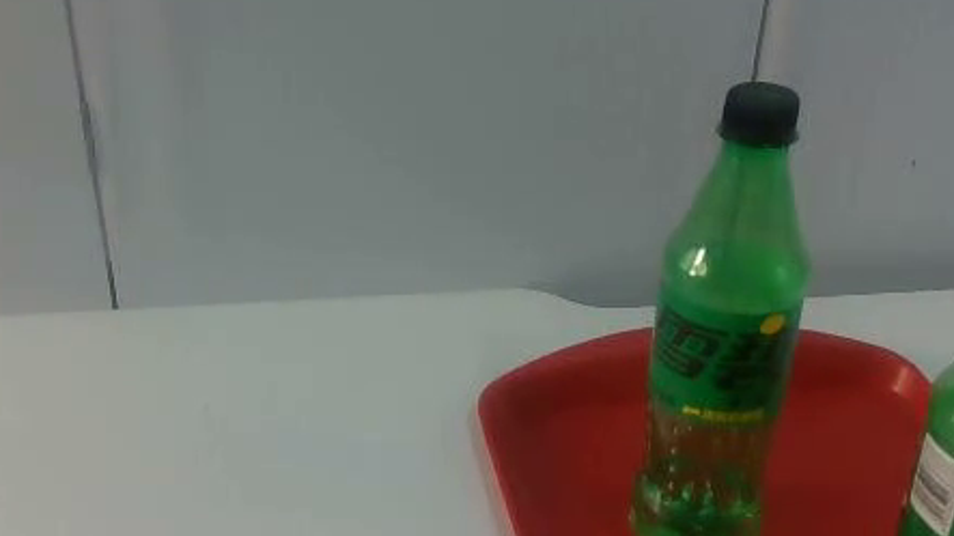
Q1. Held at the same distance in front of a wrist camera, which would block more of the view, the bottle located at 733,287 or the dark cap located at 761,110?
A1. the bottle

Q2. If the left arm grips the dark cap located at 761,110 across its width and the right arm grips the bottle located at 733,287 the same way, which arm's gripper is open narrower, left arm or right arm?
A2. left arm

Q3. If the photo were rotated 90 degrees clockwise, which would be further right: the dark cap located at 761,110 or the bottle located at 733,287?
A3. the dark cap

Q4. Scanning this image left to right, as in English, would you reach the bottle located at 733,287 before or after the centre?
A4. after

